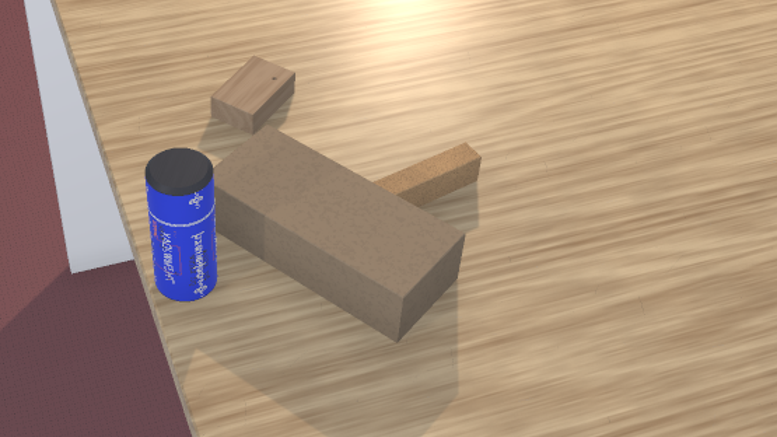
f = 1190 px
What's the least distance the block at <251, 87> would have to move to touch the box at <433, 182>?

5.6 in

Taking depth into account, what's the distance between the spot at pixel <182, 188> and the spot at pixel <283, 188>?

5.2 in

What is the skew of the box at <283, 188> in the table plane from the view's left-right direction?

35°

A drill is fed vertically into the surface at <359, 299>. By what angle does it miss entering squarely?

90°

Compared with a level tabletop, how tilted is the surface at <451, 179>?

90°

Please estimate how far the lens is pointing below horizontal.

46°

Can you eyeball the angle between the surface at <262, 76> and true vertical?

90°

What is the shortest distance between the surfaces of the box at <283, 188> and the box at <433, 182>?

0.4 in

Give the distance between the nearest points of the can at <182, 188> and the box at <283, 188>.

1.3 in

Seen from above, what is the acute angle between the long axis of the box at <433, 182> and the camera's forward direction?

50°

